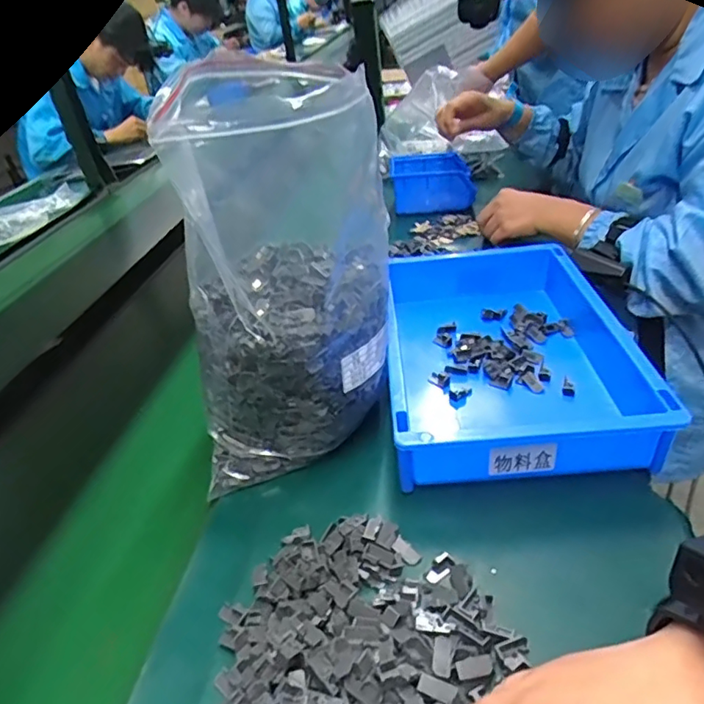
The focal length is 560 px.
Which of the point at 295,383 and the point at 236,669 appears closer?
the point at 236,669

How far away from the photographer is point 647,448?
415 mm

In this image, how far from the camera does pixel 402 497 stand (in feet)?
1.478

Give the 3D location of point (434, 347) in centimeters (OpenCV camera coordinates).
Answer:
(8.7, -0.5, 59.1)

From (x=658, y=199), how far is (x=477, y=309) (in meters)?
0.255

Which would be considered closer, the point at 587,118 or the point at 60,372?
the point at 60,372

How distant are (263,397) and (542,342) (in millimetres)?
310

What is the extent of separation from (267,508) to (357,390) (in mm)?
123

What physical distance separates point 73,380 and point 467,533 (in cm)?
48.3

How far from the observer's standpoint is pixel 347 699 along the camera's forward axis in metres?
0.308

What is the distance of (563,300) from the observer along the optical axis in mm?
607

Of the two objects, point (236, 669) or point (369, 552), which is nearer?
point (236, 669)

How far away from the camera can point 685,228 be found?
60.1cm

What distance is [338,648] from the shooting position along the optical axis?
0.326 metres

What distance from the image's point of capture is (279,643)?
338mm

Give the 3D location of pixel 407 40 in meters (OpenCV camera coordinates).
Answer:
(0.148, -0.832, 1.493)

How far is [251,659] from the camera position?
0.336m

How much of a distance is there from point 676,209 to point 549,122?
36.8cm

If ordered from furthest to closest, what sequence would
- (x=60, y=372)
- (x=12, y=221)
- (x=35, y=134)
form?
(x=35, y=134)
(x=12, y=221)
(x=60, y=372)

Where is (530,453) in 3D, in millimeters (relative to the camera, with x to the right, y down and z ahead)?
(134, 76, 422)

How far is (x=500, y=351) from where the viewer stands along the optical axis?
1.841ft

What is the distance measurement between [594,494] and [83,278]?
0.783 m

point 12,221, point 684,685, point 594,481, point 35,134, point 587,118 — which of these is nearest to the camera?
point 684,685
